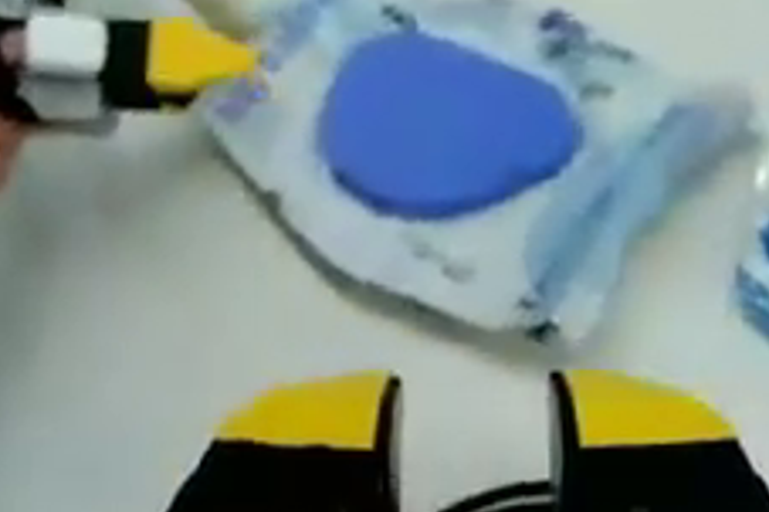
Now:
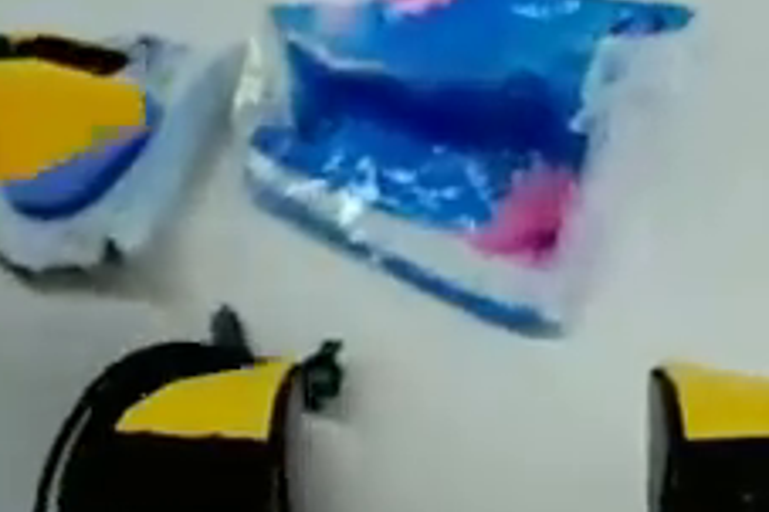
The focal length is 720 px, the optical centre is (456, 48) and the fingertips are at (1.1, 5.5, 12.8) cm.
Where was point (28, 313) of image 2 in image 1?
[334, 330]
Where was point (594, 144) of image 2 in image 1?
out of view
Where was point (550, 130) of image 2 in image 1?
out of view
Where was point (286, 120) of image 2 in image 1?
out of view
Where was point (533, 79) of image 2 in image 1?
out of view
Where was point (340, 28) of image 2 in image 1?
out of view
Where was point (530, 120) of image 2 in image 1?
out of view
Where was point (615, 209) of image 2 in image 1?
out of view
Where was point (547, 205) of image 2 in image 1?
out of view
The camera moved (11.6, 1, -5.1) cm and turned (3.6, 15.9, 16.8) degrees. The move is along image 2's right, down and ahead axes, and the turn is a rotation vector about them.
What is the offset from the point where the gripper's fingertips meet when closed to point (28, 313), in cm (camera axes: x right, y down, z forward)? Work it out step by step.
Match in image 1: (334, 330)
Lens distortion: too large to triangulate
Estimated depth ~ 25.6 cm
Right of the camera ~ -18.6 cm
Down from the camera ~ 11.5 cm
From the fingertips = (right, down, depth) - fingertips = (-18.6, 11.5, 25.6) - (1.1, 5.5, 12.8) = (-19.7, 6.0, 12.8) cm
If I closed now, would that point be between the fingertips? no
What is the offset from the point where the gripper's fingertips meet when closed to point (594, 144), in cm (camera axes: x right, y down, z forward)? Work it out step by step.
Match in image 1: out of view, so can't triangulate
Estimated depth ~ 18.6 cm
Right of the camera = (x - centre x) * depth / focal length = (594 - 456) * 18.6 / 720 = 3.6 cm
Down from the camera = (y - centre y) * depth / focal length = (144 - 48) * 18.6 / 720 = 2.5 cm
From the fingertips = (right, down, depth) - fingertips = (3.6, 2.5, 18.6) - (1.1, 5.5, 12.8) = (2.5, -3.0, 5.8) cm
If I closed now, would that point be between the fingertips? no
